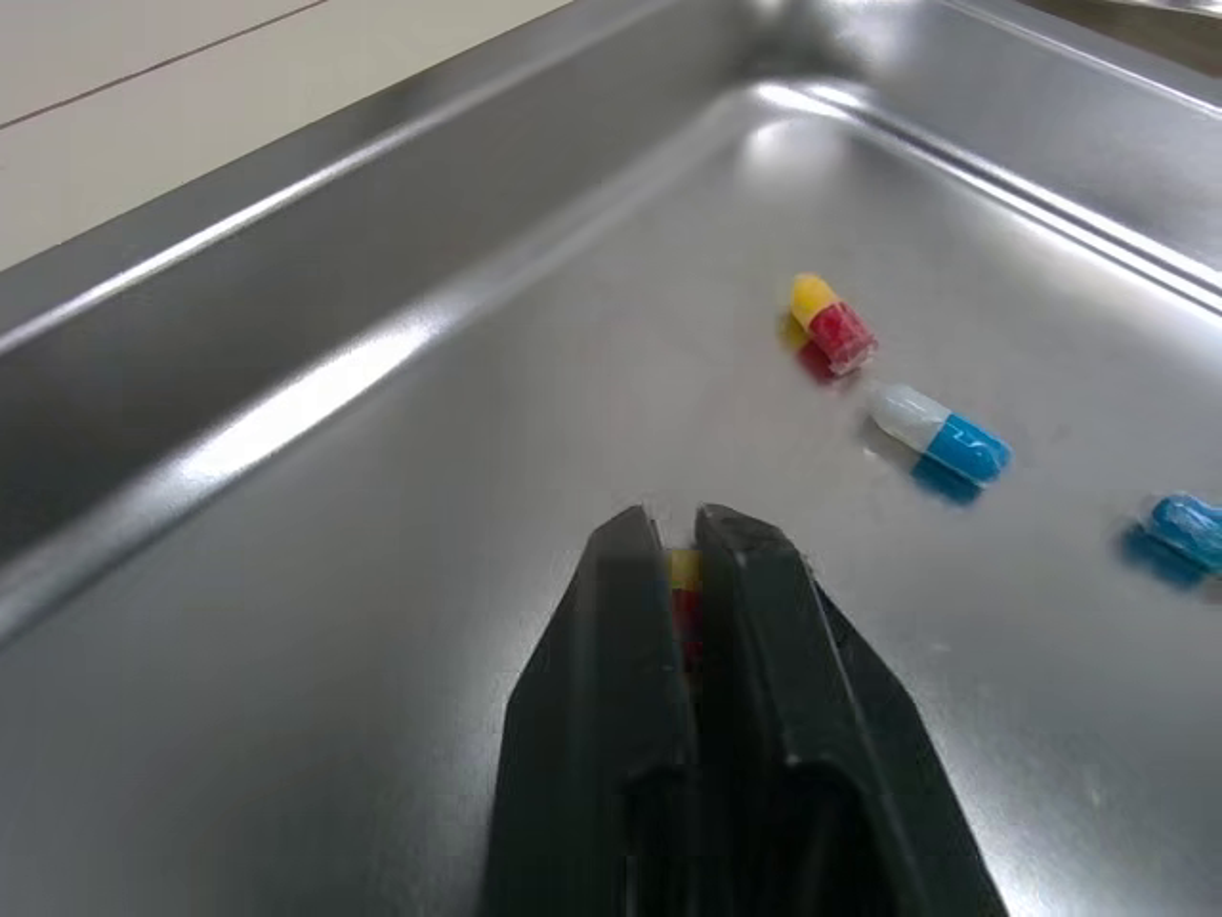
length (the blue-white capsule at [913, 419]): 2.2cm
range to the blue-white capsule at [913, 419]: 11.8cm
